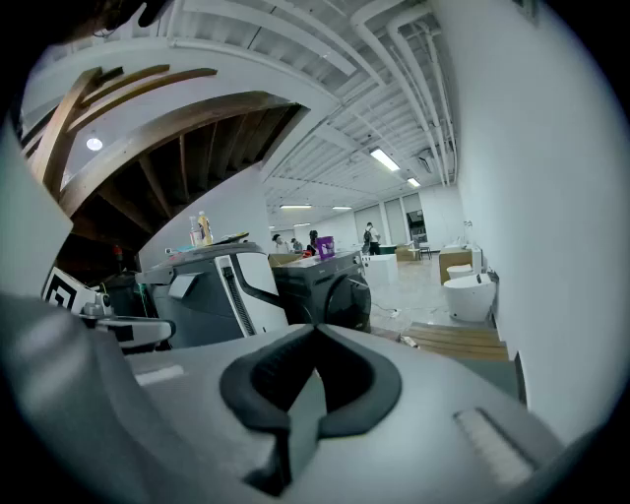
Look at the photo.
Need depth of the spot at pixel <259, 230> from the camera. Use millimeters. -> 2171 millimeters.
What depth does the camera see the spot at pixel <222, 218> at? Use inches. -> 69.4 inches.
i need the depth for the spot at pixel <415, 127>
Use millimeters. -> 1743 millimeters.
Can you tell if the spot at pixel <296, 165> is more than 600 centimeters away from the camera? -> No.
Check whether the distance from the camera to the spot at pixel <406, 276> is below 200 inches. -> Yes.
